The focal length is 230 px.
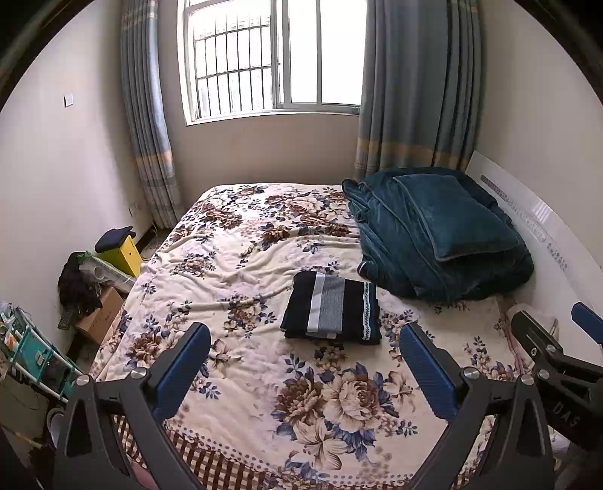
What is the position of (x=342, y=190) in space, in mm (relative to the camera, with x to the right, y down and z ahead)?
(220, -402, 1409)

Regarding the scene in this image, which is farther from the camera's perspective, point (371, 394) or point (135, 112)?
point (135, 112)

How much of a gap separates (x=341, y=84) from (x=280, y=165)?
76.2 cm

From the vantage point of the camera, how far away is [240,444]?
42.1cm

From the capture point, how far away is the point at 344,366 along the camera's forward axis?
625mm

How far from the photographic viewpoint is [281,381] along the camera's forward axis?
57.9cm

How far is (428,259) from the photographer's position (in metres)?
0.751

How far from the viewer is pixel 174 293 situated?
31.41 inches

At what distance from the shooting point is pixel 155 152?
1.402 metres

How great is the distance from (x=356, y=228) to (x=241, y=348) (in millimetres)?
767

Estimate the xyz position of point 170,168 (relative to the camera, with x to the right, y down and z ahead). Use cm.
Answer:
(-110.1, -68.6, 151.5)

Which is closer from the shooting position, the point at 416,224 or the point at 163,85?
the point at 416,224

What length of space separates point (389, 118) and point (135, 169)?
204.8 centimetres

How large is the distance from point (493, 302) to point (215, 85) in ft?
7.497

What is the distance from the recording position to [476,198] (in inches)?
37.11

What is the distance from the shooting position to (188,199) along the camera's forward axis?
5.883 feet

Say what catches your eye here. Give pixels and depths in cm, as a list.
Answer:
- pillow (445, 234): 73.3 cm
- yellow box (120, 252): 118.6 cm
- floral bedspread (263, 241): 104.1 cm

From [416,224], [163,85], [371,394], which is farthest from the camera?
[163,85]
